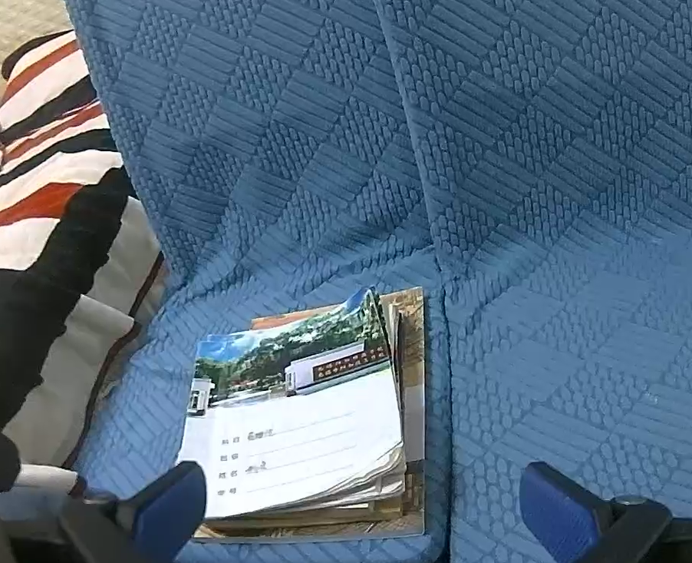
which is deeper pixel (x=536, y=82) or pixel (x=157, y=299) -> Pixel (x=157, y=299).
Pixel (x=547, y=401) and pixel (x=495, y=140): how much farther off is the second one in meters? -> Approximately 0.10 m.
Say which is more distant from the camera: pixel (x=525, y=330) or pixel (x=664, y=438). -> Pixel (x=525, y=330).
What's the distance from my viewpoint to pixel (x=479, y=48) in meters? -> Approximately 0.49 m.
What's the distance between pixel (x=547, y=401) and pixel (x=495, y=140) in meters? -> Approximately 0.26 m.
